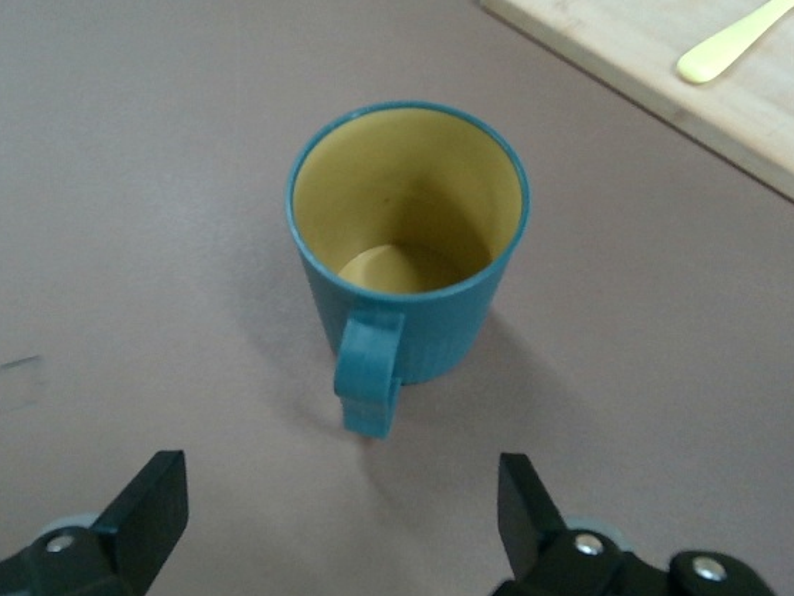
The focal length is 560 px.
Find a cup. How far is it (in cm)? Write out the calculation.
Pixel: (409, 199)
Endpoints: (380, 104), (453, 365)
Apparent size = sqrt((453 - 380)^2 + (365 - 104)^2) = 271 px
Real size ≈ 10.7 cm
Distance from the camera = focal length * real size / apparent size = 560 * 10.7 / 271 = 22.1 cm
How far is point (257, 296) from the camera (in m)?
0.27
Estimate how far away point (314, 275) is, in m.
0.18
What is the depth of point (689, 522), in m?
0.22
